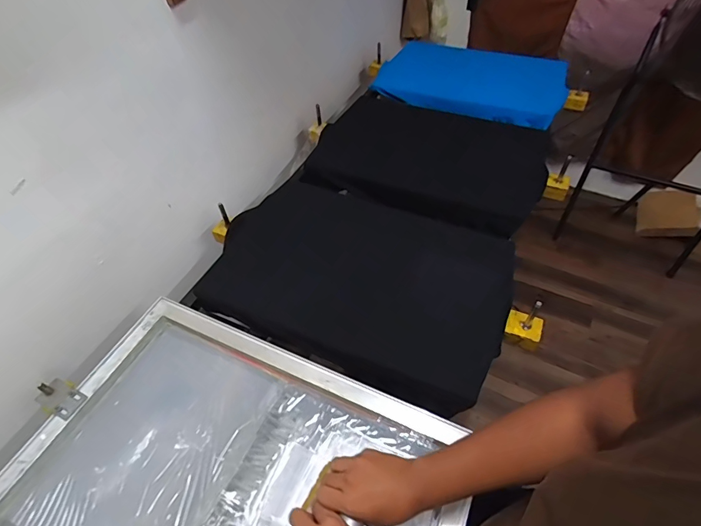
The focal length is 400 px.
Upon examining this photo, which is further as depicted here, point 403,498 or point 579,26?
point 579,26

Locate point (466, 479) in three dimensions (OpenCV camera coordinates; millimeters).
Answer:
(138, 257, 471)

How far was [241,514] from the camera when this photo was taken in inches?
23.36

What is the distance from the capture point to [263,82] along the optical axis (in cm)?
147.3

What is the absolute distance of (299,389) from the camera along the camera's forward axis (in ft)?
2.32

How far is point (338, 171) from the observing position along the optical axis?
112.1cm

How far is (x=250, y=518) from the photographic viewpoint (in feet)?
1.94

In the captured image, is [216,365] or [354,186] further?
[354,186]

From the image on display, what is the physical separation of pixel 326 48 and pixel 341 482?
4.513ft

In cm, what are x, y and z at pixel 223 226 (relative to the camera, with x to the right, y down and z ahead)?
(-31.3, -9.1, 99.6)

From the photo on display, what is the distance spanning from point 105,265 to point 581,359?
1.76 meters

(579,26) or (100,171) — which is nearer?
(100,171)

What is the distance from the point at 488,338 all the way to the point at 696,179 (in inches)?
77.98

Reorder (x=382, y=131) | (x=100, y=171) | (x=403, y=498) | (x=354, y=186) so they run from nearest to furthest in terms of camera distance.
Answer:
(x=403, y=498)
(x=100, y=171)
(x=354, y=186)
(x=382, y=131)

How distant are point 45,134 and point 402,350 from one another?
75.2 centimetres

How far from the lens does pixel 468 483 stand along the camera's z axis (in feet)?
1.54

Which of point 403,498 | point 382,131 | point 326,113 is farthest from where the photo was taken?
point 326,113

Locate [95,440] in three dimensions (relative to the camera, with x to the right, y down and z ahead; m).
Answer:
(-0.422, 0.293, 0.666)

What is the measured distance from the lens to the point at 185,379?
73.0 centimetres

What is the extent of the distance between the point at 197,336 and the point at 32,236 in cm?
35.0

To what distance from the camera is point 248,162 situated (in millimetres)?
1179

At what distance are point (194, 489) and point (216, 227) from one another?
0.59 meters

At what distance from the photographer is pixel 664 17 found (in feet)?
4.75
